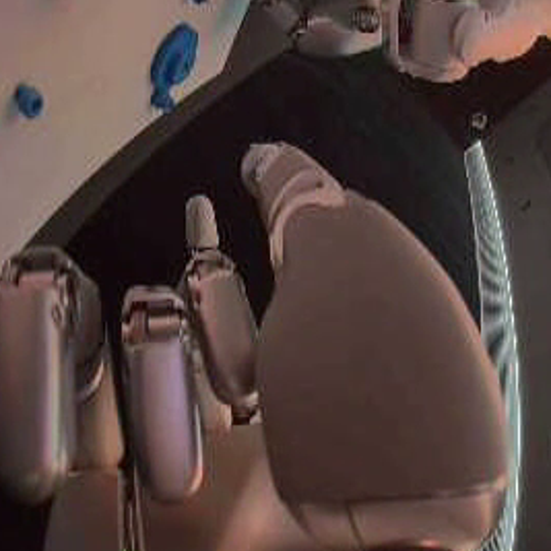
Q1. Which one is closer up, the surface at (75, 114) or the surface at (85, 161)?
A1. the surface at (75, 114)

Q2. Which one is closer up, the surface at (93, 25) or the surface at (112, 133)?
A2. the surface at (93, 25)

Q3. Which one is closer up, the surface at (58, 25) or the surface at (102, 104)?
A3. the surface at (58, 25)

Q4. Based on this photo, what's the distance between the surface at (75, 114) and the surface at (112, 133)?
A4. 7.1 cm

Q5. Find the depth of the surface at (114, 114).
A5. 22.4 cm

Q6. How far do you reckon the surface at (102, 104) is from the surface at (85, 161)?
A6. 5.4 cm

